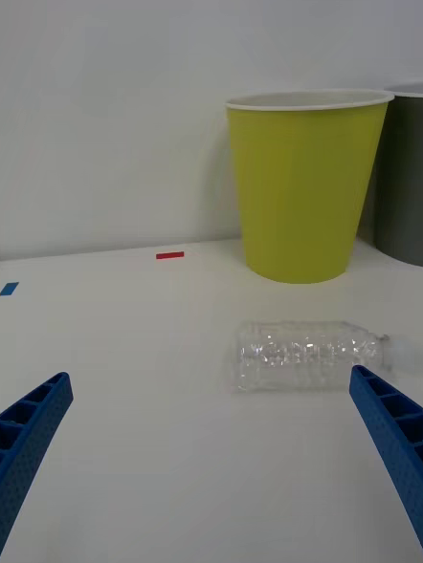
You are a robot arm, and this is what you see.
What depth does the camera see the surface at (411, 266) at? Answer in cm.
Approximately 53.8 cm.
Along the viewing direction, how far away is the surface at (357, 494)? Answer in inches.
Approximately 10.7 in.
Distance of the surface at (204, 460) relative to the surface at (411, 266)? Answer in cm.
Approximately 41.1 cm.
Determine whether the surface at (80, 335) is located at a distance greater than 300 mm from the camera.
Yes.
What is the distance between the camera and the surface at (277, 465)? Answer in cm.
Approximately 29.5 cm.
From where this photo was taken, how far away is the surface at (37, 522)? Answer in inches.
Approximately 10.6 in.
